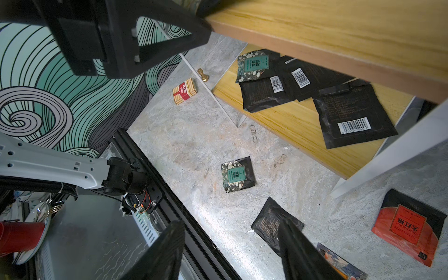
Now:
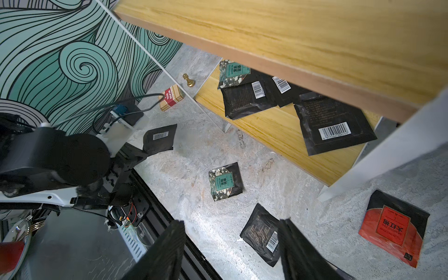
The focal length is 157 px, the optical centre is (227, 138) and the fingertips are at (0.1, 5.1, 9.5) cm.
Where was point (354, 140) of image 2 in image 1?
[374, 135]
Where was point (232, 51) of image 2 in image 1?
[271, 39]
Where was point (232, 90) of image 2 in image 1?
[250, 84]
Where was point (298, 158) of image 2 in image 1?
[315, 151]
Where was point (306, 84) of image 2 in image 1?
[346, 68]
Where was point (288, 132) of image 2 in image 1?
[306, 125]
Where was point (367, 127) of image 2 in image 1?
[388, 123]
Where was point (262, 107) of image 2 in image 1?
[280, 101]
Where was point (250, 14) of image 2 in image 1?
[290, 6]
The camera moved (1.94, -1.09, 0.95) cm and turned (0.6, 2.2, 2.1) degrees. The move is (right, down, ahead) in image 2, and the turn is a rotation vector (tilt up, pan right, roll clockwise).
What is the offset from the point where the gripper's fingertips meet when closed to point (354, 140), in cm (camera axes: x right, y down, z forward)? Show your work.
In image 1: (374, 135)
Lens distortion: small
With the camera's turn undone = (374, 135) rotated by (-0.6, -2.2, -2.1) degrees = (363, 132)
Shift in x = 363 − 354 = 9 px, too small to triangulate
Estimated depth ≈ 20.0 cm
Right of the camera = (x − centre x) × depth / focal length = (354 − 227) × 20.0 / 157 = 16.2 cm
Down from the camera = (y − centre y) × depth / focal length = (140 − 138) × 20.0 / 157 = 0.3 cm
From the fingertips = (right, down, depth) − fingertips = (16.2, 0.3, 20.0) − (0.1, 5.1, 9.5) = (16.1, -4.8, 10.5) cm
Between the fingers? no
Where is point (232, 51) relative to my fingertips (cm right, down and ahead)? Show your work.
In image 1: (271, 39)
Lens distortion: small
With the camera's turn undone = (271, 39) rotated by (-0.6, -2.2, -2.1) degrees = (261, 41)
Shift in x = 261 − 232 = 29 px
Pixels from centre = 261 − 227 = 34 px
Depth = (focal length × move right − pixels from centre × move ahead) / shift = (157 × 1.94 − 34 × 0.95) / 29 = (304.58 − 32.3) / 29 = 272.28 / 29 = 9.4 cm
Right of the camera ≈ 0.3 cm
Down from the camera ≈ -4.8 cm
From the fingertips = (right, down, depth) − fingertips = (0.3, -4.8, 9.4) − (0.1, 5.1, 9.5) = (0.2, -9.9, -0.1) cm
Between the fingers? no
